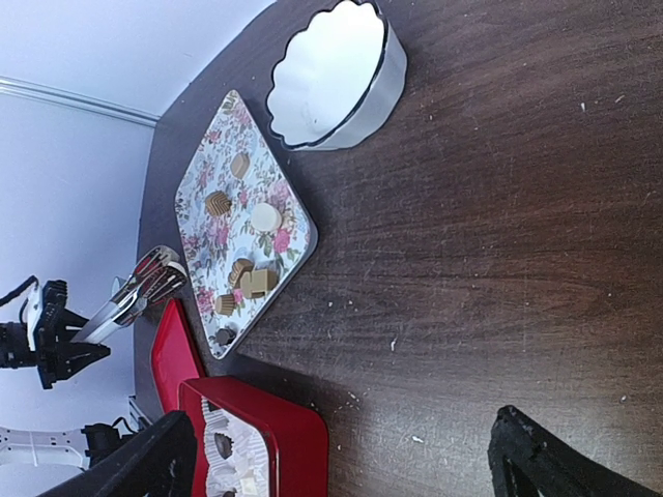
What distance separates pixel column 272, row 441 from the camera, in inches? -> 9.1 inches
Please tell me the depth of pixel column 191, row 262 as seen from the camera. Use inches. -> 18.0 inches
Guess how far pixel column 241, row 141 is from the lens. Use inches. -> 16.2 inches
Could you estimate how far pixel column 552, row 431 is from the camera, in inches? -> 5.9 inches
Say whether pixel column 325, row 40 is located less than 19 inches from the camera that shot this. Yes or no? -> Yes
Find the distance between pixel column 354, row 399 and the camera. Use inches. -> 9.9 inches
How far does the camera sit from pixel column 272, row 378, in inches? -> 12.7 inches
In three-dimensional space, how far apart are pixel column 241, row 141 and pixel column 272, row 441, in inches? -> 13.3 inches
